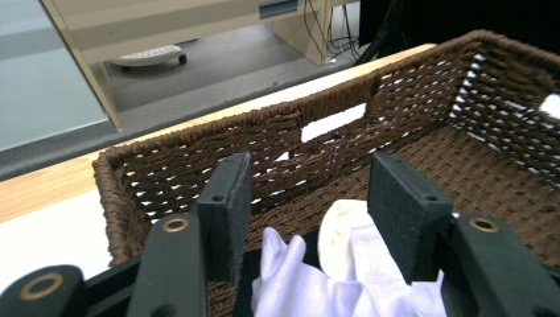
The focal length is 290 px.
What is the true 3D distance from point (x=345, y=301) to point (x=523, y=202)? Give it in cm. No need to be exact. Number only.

22

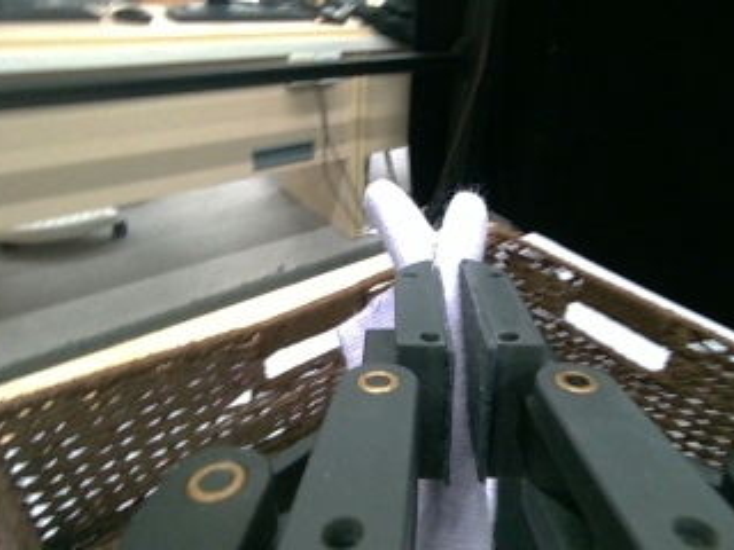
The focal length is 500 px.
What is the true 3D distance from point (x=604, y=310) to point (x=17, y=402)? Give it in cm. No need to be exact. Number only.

37

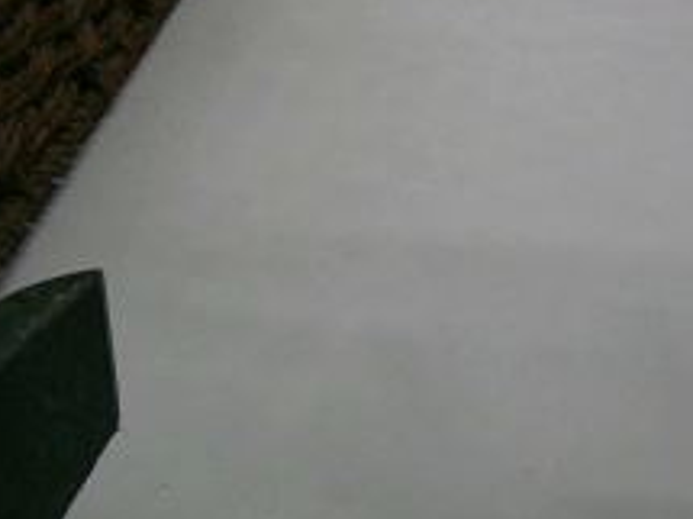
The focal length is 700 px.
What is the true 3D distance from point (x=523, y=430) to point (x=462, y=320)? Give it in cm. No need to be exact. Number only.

3

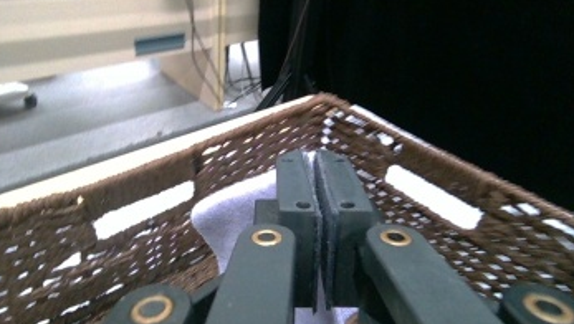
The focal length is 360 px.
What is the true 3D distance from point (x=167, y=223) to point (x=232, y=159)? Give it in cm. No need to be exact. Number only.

7

